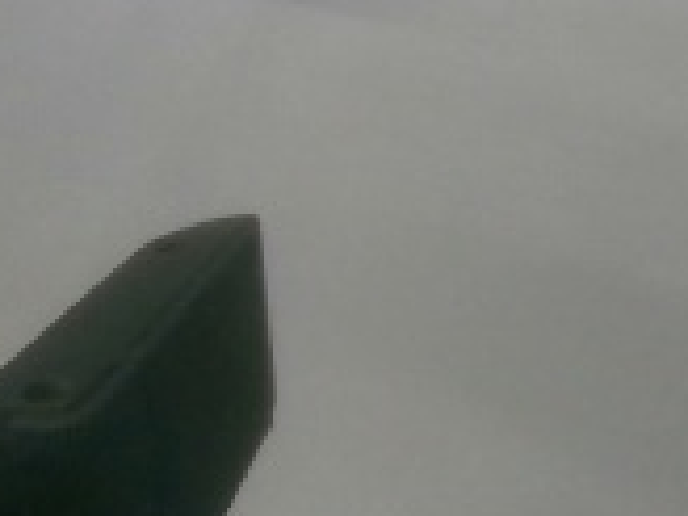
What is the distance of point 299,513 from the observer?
193 mm

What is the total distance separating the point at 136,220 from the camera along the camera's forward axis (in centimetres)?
23.9

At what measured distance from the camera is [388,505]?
0.188m

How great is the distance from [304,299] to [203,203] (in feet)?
0.130

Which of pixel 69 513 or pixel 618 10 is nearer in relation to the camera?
pixel 69 513

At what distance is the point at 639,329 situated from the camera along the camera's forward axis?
0.187m

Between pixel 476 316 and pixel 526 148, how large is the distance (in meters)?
0.044

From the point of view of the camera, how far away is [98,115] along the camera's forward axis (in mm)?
258

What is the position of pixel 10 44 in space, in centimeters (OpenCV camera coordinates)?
(-9.3, -6.2, 28.0)

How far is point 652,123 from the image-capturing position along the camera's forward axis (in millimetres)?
207

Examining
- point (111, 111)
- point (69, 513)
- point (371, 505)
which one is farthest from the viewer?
point (111, 111)

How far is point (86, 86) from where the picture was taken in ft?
0.866

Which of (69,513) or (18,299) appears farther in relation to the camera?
(18,299)

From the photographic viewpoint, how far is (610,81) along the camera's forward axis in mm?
216

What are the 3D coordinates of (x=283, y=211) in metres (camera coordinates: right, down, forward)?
(-0.014, -0.011, 0.227)

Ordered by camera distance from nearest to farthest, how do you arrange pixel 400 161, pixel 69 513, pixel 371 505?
pixel 69 513
pixel 371 505
pixel 400 161

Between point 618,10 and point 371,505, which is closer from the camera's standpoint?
point 371,505

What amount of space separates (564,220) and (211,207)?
86mm

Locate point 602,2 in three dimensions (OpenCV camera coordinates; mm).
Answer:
(67, -67, 227)

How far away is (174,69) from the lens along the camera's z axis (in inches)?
10.15

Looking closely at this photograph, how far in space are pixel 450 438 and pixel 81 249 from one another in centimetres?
10.5

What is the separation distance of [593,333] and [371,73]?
0.304ft

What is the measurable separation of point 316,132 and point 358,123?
0.035 ft
